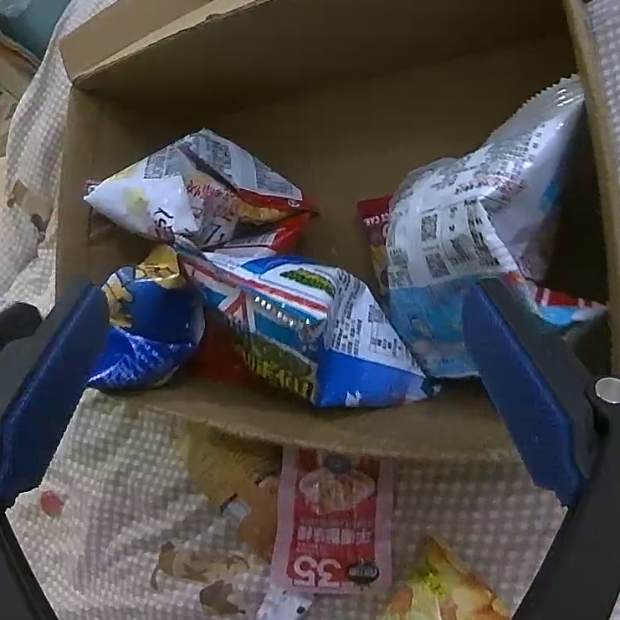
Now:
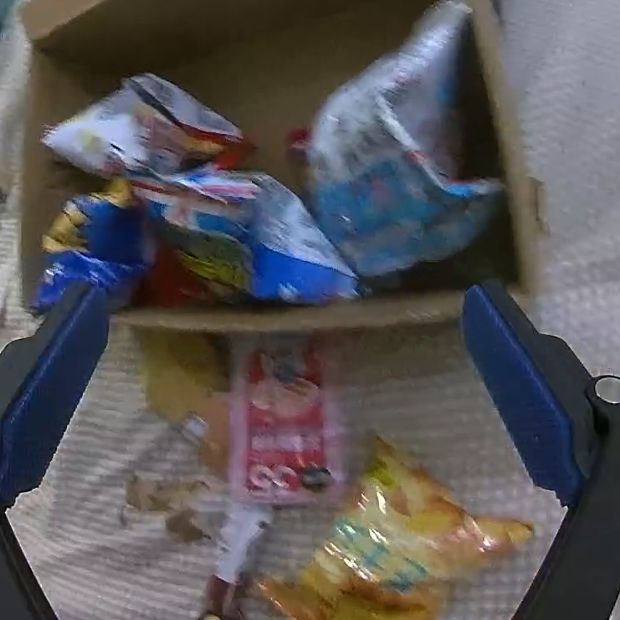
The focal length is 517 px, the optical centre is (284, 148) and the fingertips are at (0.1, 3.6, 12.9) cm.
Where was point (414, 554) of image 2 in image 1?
out of view
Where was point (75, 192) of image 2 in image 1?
[118, 253]
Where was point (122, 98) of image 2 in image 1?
[172, 159]
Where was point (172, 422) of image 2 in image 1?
[213, 498]
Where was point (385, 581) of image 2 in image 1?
out of view
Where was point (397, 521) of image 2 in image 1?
out of view
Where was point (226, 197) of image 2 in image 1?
[292, 306]
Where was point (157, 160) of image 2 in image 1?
[210, 228]
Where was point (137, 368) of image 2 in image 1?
[177, 434]
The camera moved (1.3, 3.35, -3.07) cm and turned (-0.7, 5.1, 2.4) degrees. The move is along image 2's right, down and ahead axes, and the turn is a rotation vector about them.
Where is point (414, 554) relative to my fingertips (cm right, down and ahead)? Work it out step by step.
Match in image 1: out of view, so can't triangulate
Depth ≈ 15.2 cm
Right of the camera ≈ 5.1 cm
Down from the camera ≈ 16.0 cm
Offset = (right, down, depth) - fingertips = (5.1, 16.0, 15.2) - (0.1, 3.6, 12.9) = (5.0, 12.4, 2.3) cm
Between the fingers? no
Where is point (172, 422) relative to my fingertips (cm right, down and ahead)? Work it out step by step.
Match in image 1: (213, 498)
Lens distortion: too large to triangulate
Depth ≈ 26.1 cm
Right of the camera ≈ -6.4 cm
Down from the camera ≈ 15.7 cm
Offset = (right, down, depth) - fingertips = (-6.4, 15.7, 26.1) - (0.1, 3.6, 12.9) = (-6.5, 12.1, 13.2) cm
Between the fingers? no
